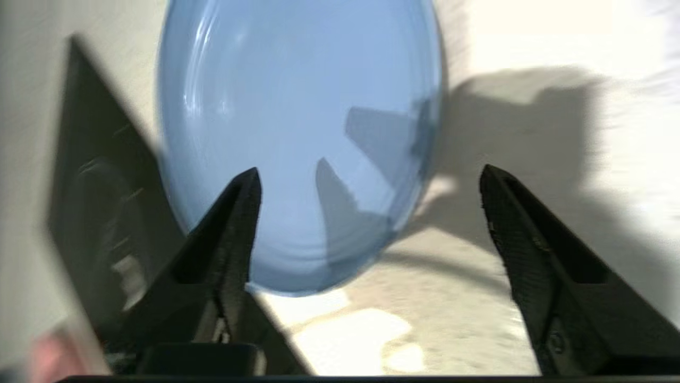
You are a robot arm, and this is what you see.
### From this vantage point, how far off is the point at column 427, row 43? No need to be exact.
15 cm.

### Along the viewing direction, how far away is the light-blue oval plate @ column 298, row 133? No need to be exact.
20 cm.

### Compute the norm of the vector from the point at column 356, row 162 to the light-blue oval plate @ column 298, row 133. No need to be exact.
4 cm.

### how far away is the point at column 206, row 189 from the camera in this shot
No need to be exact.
25 cm.

